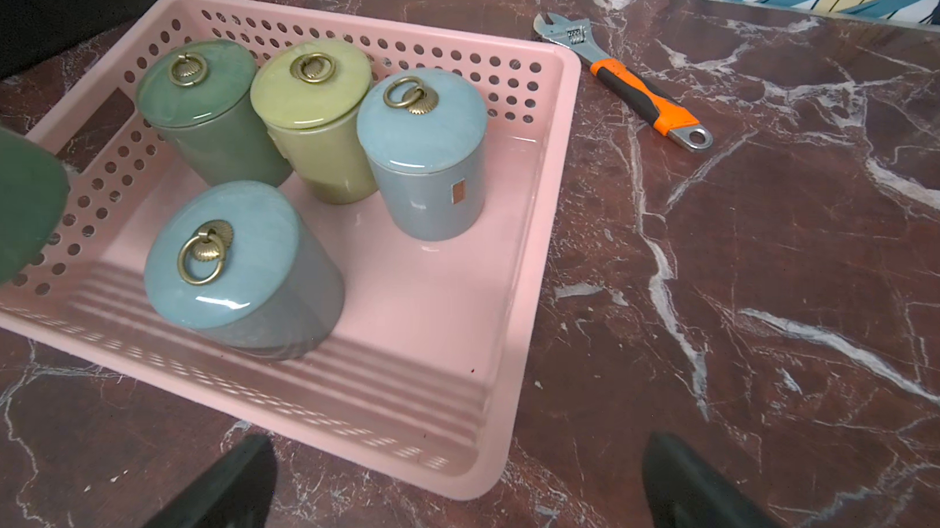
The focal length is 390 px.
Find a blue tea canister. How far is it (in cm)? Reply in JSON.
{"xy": [244, 278], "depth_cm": 19.2}
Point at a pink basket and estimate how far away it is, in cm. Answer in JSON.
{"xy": [402, 396], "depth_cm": 24.7}
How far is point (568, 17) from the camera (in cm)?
41.1
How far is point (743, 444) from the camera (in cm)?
22.7
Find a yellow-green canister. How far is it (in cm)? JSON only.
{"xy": [310, 88], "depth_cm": 24.2}
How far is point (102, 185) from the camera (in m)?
0.297
